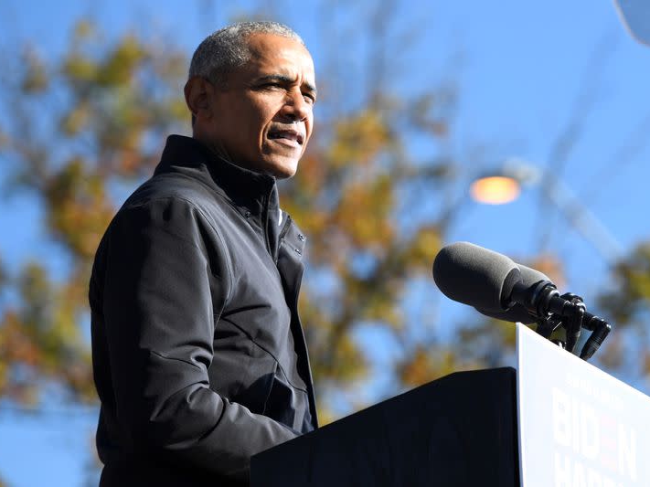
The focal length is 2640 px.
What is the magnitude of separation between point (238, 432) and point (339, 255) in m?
24.5

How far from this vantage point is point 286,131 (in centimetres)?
608

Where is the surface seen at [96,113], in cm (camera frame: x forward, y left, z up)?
(3073, 266, 151)

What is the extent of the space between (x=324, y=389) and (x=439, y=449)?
23.4 meters

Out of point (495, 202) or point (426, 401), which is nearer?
point (426, 401)

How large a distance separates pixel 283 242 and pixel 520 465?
2184 mm

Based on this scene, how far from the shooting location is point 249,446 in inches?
193

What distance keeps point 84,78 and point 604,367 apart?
6.96m

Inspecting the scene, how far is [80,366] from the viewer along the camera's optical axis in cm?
2867

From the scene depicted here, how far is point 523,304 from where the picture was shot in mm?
5262

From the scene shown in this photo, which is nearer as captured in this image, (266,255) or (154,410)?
(154,410)

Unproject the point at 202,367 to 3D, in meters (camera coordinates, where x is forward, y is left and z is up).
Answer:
(4.96, 0.23, -0.23)

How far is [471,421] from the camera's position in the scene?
4188mm

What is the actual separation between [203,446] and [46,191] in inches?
986

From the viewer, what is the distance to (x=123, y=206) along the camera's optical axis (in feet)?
17.7

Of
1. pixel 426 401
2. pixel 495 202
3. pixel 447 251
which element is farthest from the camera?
pixel 495 202

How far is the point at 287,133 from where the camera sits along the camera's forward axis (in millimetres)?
6086

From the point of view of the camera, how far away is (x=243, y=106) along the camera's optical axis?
6.06 metres

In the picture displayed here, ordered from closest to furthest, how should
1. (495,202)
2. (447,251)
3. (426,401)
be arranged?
(426,401) < (447,251) < (495,202)

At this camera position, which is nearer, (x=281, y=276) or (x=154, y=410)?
(x=154, y=410)

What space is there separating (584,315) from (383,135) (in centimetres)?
2552

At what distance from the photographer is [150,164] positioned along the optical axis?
30.1 metres

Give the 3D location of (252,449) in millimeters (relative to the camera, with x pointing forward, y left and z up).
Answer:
(4894, 134, -383)
